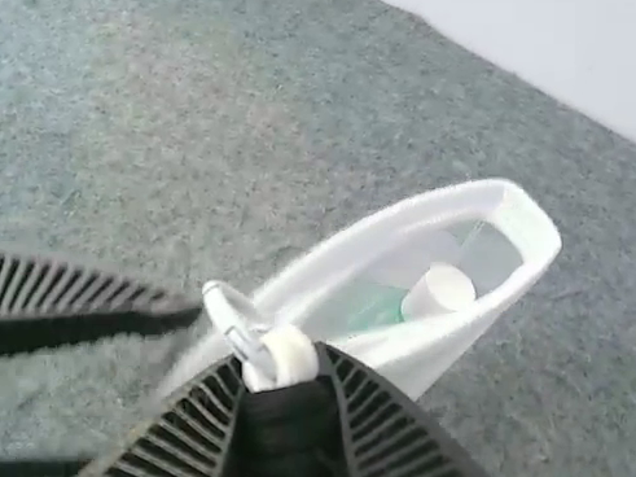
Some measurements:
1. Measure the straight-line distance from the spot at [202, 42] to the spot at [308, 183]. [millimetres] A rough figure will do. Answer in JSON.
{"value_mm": 223}
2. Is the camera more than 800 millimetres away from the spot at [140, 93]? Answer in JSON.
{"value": false}
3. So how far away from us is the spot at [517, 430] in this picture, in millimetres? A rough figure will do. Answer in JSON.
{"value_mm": 376}
